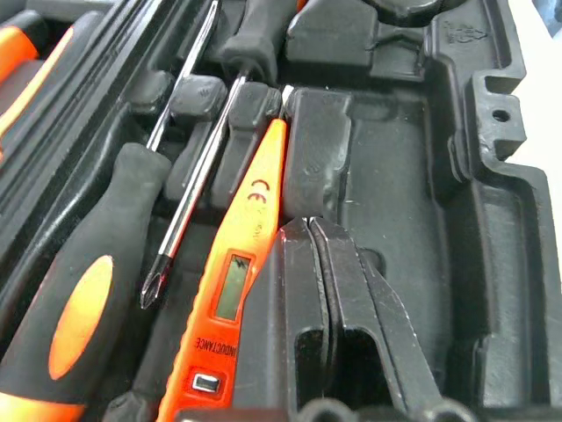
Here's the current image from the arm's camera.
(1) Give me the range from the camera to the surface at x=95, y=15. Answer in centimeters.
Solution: approximately 14.6 centimeters
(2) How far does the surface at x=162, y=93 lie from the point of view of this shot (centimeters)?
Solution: approximately 12.9 centimeters
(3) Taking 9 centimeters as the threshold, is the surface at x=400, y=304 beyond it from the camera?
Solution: no
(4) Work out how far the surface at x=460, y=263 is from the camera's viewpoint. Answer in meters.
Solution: approximately 0.099 meters
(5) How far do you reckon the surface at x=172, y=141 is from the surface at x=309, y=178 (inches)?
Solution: approximately 2.3 inches
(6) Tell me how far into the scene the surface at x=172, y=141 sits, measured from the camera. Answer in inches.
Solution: approximately 5.1 inches
